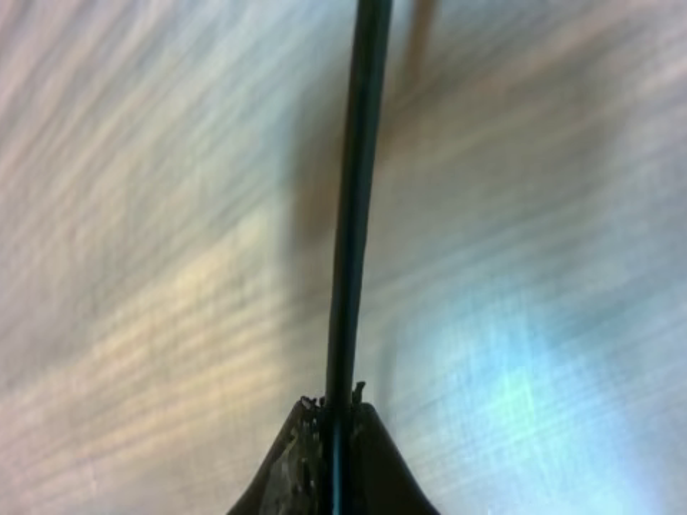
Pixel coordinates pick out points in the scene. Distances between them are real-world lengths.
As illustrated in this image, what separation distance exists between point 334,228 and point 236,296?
39 mm

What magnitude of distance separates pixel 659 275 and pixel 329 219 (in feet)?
0.288

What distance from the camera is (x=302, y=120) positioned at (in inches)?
4.66

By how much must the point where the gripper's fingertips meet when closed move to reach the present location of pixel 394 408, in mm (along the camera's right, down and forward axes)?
(16, 15, 57)

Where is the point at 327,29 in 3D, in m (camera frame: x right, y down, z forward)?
(-0.004, -0.054, 0.108)

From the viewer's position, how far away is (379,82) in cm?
11.1

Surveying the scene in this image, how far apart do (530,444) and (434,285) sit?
0.065 meters

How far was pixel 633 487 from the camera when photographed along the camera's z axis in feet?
0.490

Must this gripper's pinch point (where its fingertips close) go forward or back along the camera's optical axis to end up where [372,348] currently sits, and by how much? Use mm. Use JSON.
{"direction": "forward", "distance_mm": 48}

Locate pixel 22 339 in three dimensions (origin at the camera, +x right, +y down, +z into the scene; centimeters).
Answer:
(-11.6, 3.0, 16.7)

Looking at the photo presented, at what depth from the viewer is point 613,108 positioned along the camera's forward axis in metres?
0.105

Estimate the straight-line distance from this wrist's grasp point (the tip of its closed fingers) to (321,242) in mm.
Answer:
54

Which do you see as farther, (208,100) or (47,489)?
(47,489)

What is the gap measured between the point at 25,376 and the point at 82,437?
0.032m

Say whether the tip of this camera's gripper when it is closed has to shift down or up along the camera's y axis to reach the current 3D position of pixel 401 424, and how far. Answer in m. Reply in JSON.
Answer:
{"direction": "down", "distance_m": 0.021}

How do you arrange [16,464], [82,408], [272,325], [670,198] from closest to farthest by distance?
[670,198] < [272,325] < [82,408] < [16,464]

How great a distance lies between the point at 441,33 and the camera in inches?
4.13

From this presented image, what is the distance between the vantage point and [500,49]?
10.4 centimetres

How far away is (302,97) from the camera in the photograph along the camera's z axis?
0.116m

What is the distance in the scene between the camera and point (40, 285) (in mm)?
155

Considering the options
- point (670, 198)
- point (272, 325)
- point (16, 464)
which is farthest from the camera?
point (16, 464)

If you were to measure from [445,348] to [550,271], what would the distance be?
1.47 inches

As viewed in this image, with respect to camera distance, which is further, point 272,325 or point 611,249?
point 272,325

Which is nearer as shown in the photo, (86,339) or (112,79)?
(112,79)

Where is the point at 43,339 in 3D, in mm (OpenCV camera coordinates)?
(-107, 29, 165)

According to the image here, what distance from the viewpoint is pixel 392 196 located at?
12.2 cm
